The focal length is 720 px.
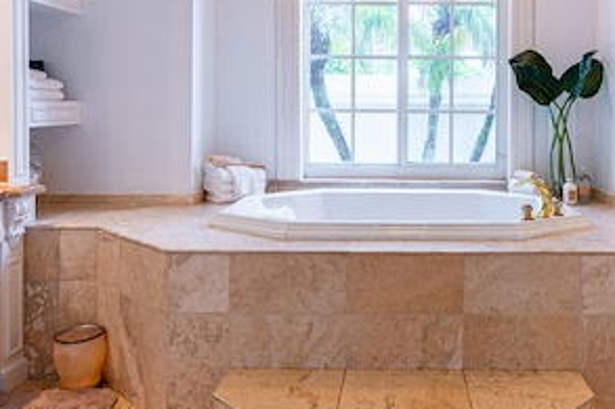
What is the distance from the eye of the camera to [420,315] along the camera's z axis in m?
2.56

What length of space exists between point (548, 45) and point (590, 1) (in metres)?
0.34

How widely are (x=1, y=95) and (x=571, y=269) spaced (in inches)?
93.6

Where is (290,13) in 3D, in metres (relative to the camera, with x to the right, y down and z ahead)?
(-0.09, -1.07, 3.96)

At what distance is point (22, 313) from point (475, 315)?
1907 millimetres

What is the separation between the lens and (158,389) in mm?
2824

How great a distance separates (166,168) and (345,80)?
1118 millimetres

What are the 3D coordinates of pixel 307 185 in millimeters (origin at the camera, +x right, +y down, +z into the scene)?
(12, -114, 4104)

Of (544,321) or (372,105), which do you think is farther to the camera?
(372,105)

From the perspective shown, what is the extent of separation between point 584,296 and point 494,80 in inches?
71.9

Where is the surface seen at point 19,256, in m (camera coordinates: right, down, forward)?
(-1.17, 0.20, 3.23)

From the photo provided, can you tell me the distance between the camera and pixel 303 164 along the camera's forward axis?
13.7ft

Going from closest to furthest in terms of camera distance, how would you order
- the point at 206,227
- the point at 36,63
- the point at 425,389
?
the point at 425,389
the point at 206,227
the point at 36,63

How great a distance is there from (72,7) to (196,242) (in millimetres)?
1579

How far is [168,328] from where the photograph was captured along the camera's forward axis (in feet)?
8.95

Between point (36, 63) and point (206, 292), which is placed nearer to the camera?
point (206, 292)

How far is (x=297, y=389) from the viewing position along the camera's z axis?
250cm

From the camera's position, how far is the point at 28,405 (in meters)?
3.03

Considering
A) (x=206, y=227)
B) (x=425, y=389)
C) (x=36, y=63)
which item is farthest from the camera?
(x=36, y=63)

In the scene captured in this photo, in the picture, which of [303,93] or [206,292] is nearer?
[206,292]

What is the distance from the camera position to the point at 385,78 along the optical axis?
4087 mm

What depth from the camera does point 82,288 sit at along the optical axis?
3.25 meters

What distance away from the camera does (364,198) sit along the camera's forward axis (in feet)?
12.3
